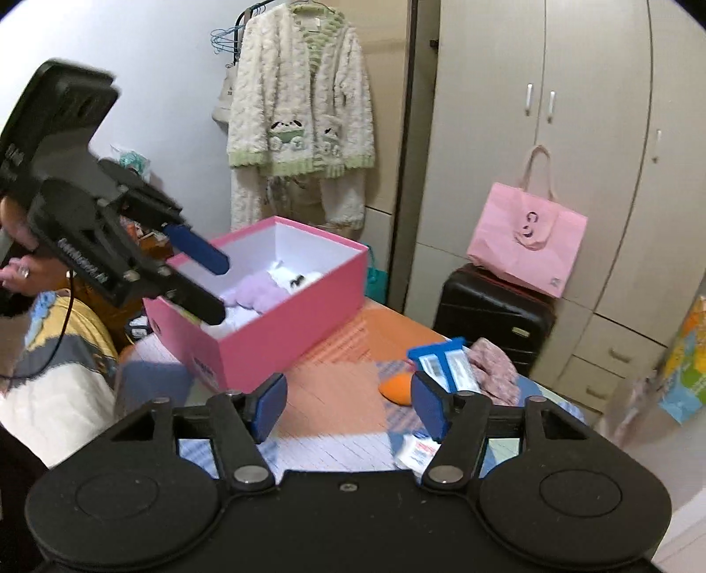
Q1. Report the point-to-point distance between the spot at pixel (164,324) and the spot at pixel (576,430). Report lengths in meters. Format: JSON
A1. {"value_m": 0.426}

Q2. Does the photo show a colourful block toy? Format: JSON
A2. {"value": false}

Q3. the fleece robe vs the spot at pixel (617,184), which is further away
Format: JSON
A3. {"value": "fleece robe"}

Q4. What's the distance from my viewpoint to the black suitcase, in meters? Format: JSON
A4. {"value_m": 0.860}

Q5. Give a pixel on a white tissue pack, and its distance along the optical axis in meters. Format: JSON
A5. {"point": [417, 452], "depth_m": 0.302}

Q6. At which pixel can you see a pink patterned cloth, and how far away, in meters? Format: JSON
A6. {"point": [494, 368], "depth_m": 0.385}

